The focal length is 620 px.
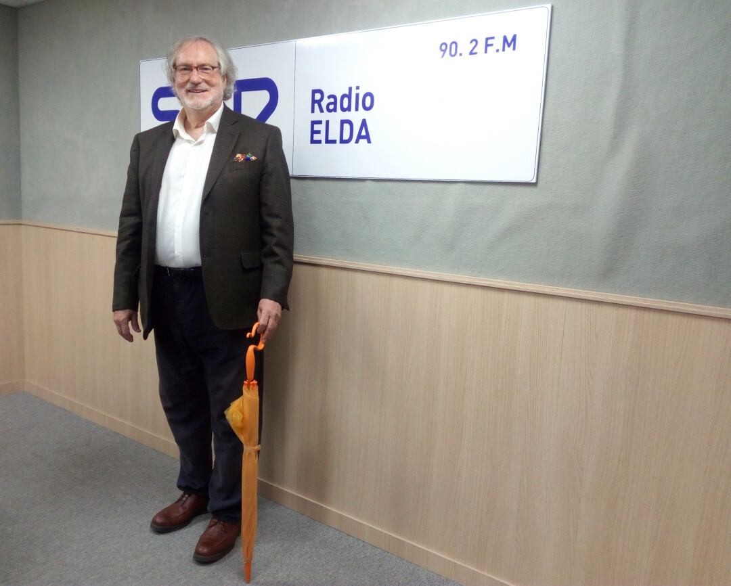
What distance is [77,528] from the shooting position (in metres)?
2.24

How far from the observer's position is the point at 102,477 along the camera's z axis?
8.59ft

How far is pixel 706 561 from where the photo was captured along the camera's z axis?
5.31 feet

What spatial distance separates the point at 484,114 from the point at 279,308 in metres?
0.88

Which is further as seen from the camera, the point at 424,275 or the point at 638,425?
the point at 424,275

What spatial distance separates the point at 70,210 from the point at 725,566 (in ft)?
10.3

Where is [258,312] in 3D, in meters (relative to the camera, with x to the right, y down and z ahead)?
(-0.35, 0.06, 2.02)

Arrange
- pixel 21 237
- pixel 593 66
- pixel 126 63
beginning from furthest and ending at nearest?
1. pixel 21 237
2. pixel 126 63
3. pixel 593 66

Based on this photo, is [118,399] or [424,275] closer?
[424,275]

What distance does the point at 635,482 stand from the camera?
169 cm

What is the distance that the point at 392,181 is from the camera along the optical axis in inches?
80.0

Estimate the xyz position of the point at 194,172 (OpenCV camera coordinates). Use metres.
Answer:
(-0.57, -0.40, 2.04)

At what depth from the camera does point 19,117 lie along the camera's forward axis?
3.41 m

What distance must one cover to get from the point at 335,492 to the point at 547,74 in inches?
63.2

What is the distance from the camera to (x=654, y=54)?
5.15ft

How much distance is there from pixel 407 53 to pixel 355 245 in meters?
0.65

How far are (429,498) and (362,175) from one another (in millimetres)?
1113

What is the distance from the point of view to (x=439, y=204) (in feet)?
6.38

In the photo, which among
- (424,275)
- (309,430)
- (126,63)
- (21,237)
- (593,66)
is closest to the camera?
(593,66)

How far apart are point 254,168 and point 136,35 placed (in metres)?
1.24

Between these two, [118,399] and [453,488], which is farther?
[118,399]

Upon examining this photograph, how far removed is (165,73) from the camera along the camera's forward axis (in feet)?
8.14

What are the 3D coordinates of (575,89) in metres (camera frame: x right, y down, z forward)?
(0.57, -0.56, 1.68)
